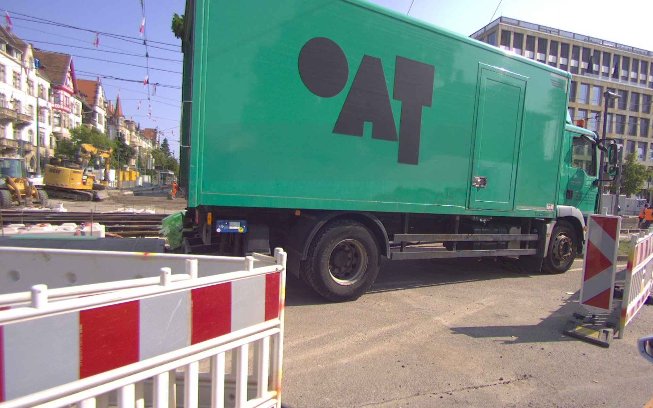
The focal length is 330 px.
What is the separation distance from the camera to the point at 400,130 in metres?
4.58

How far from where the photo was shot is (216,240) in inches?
174

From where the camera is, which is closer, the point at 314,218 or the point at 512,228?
the point at 314,218

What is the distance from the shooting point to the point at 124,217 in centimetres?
1250

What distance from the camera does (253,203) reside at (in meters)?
3.69

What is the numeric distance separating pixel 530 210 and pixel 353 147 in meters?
3.63

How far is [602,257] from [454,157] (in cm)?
213

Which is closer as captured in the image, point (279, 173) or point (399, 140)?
point (279, 173)

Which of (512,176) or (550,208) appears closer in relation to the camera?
(512,176)

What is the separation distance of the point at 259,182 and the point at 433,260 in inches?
177

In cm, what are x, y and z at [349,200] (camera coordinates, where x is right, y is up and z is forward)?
(26, 7, 425)

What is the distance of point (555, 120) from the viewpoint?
593cm

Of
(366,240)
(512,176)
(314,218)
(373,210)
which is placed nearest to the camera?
(314,218)

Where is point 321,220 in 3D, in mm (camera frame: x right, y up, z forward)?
(-99, -169, 4206)

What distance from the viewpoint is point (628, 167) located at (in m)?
45.5

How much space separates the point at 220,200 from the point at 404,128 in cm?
253

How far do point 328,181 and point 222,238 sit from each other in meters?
1.42

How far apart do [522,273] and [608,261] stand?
2.40 m

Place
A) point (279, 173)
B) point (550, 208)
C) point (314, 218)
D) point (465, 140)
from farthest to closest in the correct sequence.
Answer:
point (550, 208), point (465, 140), point (314, 218), point (279, 173)

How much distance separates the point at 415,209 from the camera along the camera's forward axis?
186 inches

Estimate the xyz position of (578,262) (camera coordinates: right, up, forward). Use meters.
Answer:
(3.00, -0.65, 4.03)

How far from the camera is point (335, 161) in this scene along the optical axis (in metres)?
4.20

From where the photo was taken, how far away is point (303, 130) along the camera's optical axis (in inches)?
153
